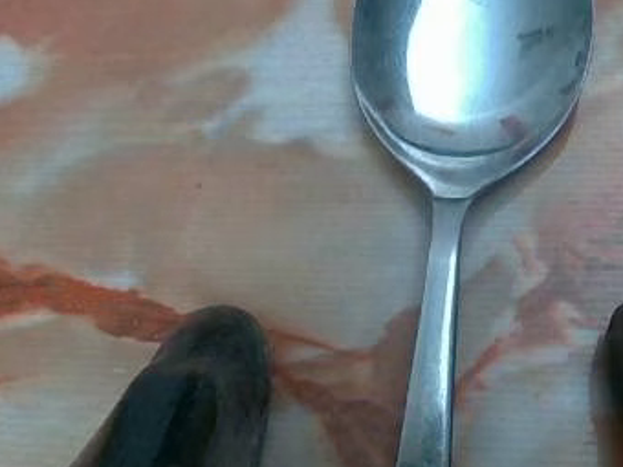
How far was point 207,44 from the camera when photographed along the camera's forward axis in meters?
0.15

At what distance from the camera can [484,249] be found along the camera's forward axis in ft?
0.37

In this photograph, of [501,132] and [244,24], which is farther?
[244,24]

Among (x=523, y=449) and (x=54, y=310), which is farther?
(x=54, y=310)

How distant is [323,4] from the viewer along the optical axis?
0.476 ft

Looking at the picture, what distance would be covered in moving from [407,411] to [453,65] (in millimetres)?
56

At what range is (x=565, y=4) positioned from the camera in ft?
0.39

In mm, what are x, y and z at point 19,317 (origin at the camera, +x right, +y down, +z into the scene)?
(-48, 14, 124)

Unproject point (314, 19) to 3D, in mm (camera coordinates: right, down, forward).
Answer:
(1, -41, 144)

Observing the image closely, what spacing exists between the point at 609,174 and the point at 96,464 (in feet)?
0.29

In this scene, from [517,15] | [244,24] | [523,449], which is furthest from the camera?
[244,24]

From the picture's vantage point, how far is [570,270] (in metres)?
0.11

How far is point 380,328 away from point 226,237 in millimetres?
31

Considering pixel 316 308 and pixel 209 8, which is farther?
pixel 209 8

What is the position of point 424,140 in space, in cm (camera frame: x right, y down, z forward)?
(1.8, -1.5, 11.8)

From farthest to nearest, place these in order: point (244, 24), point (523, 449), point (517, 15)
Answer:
point (244, 24) > point (517, 15) > point (523, 449)

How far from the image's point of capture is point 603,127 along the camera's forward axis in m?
0.12

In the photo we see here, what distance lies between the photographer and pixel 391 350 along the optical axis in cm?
10.8

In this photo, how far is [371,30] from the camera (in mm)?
128

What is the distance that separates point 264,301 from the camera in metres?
0.12

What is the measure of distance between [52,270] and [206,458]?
6.9 centimetres

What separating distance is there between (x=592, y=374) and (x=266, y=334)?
48 millimetres

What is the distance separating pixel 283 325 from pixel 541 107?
2.09 inches
